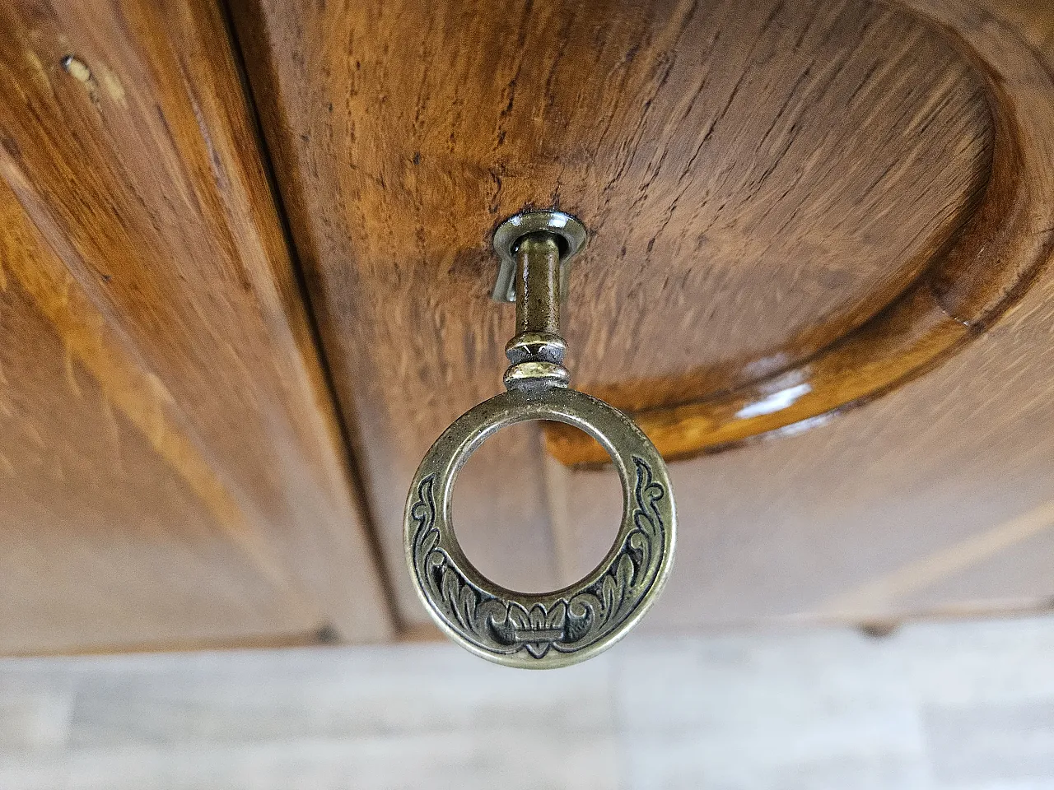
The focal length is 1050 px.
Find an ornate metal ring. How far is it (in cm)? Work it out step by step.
Position in the image: (567, 606)
Edge pixels: (455, 639), (639, 429)
Apparent size = √((639 - 455)² + (639 - 429)²) = 279 px
Physical size ≈ 3.2 cm
Distance = focal length × physical size / apparent size = 1050 × 3.2 / 279 = 12.0 cm
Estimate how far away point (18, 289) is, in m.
0.128
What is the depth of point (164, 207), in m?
0.119
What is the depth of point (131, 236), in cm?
12.4
